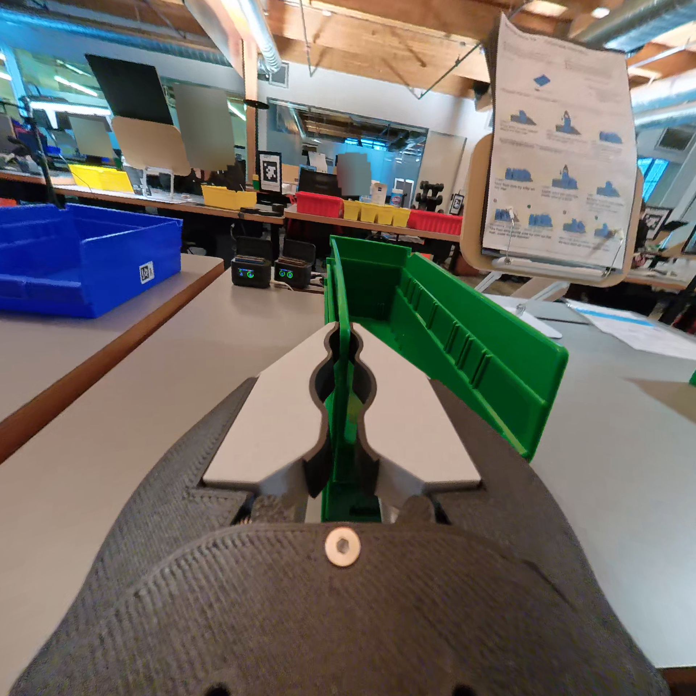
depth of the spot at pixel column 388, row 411 The distance from the camera to the spot at pixel column 388, row 411 is 0.082 m.
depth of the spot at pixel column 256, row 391 The distance from the camera to the spot at pixel column 256, row 391 is 0.089 m.
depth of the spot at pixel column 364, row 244 The distance from the camera to the spot at pixel column 364, row 244 is 0.364 m.
